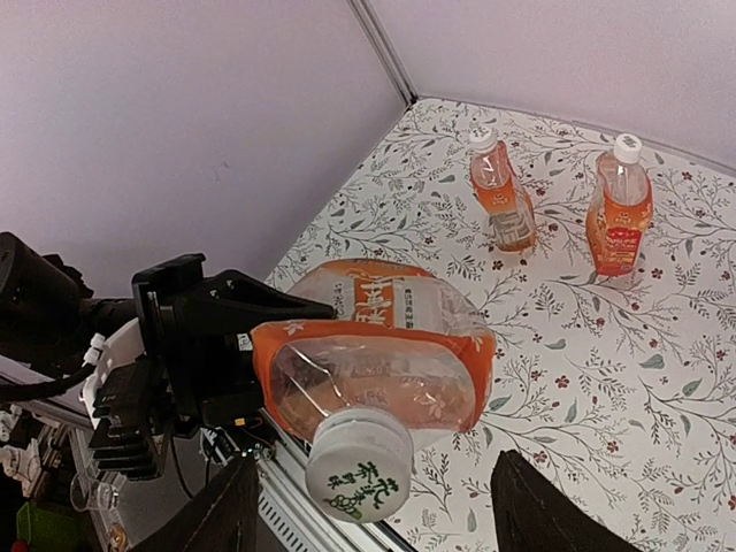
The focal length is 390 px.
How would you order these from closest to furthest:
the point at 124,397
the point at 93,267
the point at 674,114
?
the point at 124,397 < the point at 674,114 < the point at 93,267

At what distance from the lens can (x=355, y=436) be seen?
9.7cm

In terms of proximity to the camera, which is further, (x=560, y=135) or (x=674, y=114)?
(x=560, y=135)

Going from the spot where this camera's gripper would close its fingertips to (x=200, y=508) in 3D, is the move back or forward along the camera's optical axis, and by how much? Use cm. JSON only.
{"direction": "back", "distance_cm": 2.9}

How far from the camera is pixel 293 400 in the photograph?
0.473 ft

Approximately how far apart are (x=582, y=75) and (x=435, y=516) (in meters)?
0.70

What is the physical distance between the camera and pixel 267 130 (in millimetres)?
706

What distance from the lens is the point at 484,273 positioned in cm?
56.0

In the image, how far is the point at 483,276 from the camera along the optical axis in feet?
1.83

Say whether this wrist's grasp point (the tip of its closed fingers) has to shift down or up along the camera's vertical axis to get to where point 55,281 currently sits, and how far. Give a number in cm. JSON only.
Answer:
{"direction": "up", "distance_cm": 4.8}

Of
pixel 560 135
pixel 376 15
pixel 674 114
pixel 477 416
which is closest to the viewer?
pixel 477 416

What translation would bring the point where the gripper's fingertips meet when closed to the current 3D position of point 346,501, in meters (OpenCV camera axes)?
(-0.008, 0.010, 0.001)

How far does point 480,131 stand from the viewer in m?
0.43

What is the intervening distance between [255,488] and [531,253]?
0.53 meters

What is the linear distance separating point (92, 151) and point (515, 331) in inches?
27.37

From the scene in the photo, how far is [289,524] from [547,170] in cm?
68.9

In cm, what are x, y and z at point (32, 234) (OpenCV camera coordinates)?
(-54.7, -6.4, 47.1)

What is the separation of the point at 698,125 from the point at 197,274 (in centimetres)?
69.9

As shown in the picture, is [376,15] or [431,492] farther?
[376,15]

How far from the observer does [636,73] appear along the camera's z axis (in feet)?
1.49

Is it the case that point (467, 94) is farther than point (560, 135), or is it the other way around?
point (467, 94)

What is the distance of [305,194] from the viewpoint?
0.82 metres

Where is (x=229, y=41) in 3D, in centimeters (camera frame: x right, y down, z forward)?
(-24.8, -40.9, 58.0)

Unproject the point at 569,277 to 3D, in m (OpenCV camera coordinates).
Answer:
(0.275, 0.006, 0.493)

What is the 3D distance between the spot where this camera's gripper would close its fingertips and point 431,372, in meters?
0.06

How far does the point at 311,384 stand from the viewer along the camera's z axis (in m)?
0.14

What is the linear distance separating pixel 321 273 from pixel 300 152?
1.983 ft
